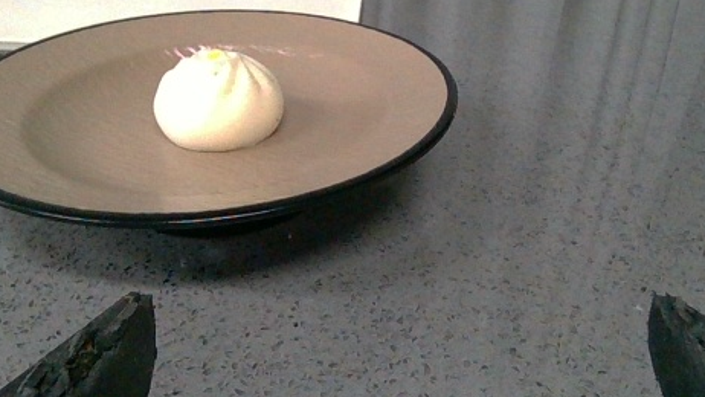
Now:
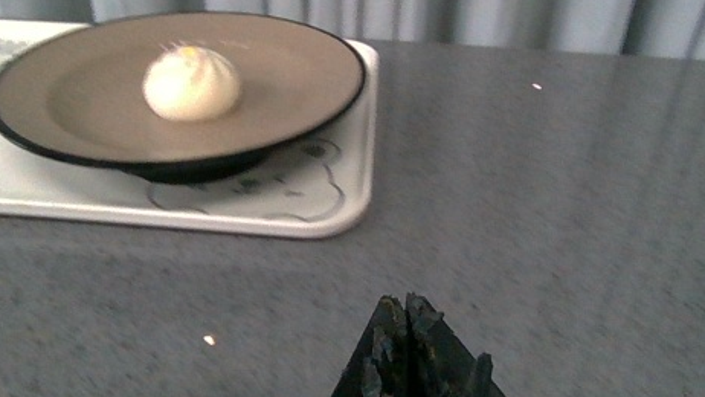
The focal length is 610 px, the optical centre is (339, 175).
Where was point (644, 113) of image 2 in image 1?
[584, 13]
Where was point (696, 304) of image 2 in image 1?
[599, 101]
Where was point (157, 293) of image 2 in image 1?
hidden
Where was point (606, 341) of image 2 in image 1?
[528, 116]
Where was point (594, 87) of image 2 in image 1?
out of view
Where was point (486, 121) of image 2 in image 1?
[453, 17]
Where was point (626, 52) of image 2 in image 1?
out of view
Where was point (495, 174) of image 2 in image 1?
[457, 43]
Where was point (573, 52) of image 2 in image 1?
out of view
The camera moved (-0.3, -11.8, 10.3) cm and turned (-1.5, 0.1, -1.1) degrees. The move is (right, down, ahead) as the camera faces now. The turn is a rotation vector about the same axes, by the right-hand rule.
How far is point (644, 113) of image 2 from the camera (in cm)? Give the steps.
In image 1: (584, 13)
Lens distortion: small
Corrected for the turn = (584, 13) rotated by (1.5, -0.1, 1.1) degrees = (588, 1)
Shift in y = 1 − 113 = -112 px
Pixels from centre = 1 − 175 = -174 px
Depth = (focal length × move down − pixels from centre × move ahead) ÷ shift = (610 × (-11.8) − (-174) × 10.3) ÷ (-112) = (-7198 − (-1792.2)) ÷ (-112) = -5405.8 ÷ (-112) = 48.3 cm
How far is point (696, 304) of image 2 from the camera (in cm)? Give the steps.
In image 1: (599, 101)
Lens distortion: small
Corrected for the turn = (599, 101) rotated by (1.5, -0.1, 1.1) degrees = (600, 90)
Shift in y = 90 − 304 = -214 px
Pixels from centre = 90 − 175 = -85 px
Depth = (focal length × move down − pixels from centre × move ahead) ÷ shift = (610 × (-11.8) − (-85) × 10.3) ÷ (-214) = (-7198 − (-875.5)) ÷ (-214) = -6322.5 ÷ (-214) = 29.5 cm
